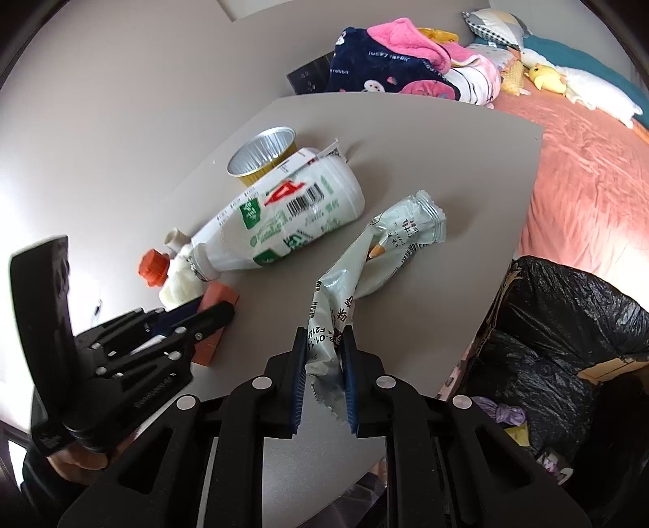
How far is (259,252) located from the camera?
167 millimetres

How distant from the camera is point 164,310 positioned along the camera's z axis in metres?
0.167

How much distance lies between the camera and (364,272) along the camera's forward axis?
13.6cm

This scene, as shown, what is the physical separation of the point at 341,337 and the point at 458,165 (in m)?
0.172

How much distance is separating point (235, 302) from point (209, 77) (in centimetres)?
43.4

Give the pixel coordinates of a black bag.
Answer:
(568,345)

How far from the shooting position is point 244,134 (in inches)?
15.14

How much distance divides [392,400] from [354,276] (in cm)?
6.8

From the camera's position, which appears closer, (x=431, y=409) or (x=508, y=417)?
(x=431, y=409)

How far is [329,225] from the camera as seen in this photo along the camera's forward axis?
16.9 cm

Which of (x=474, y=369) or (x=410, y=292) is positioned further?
(x=474, y=369)

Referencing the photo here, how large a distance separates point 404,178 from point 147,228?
429 millimetres

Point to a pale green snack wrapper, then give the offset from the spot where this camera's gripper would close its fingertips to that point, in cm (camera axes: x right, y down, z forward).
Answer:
[390, 240], offset (3.3, -5.4, -0.2)

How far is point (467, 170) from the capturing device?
16.9cm

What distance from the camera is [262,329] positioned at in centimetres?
17.1

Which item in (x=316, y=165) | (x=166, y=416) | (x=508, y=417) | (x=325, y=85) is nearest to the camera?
(x=166, y=416)

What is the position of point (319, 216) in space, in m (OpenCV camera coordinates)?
(-0.004, -0.038, 0.163)

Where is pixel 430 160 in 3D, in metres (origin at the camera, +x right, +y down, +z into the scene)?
(0.093, -0.099, 0.188)

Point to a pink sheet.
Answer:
(588, 163)

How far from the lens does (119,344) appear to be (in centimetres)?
13.2
